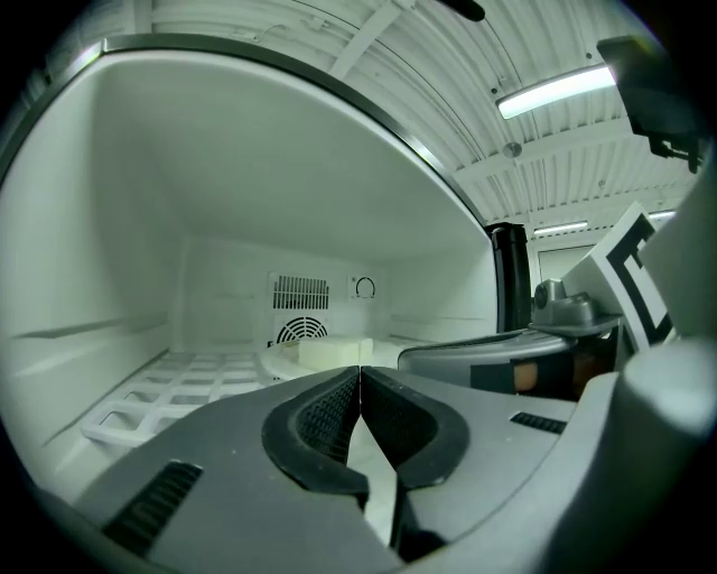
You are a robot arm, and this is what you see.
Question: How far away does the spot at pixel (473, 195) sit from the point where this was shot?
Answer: 381 cm.

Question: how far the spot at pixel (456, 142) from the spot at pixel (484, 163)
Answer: 71 cm.

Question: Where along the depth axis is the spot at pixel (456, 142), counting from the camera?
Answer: 235 cm.

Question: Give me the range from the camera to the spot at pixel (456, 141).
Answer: 233 cm.

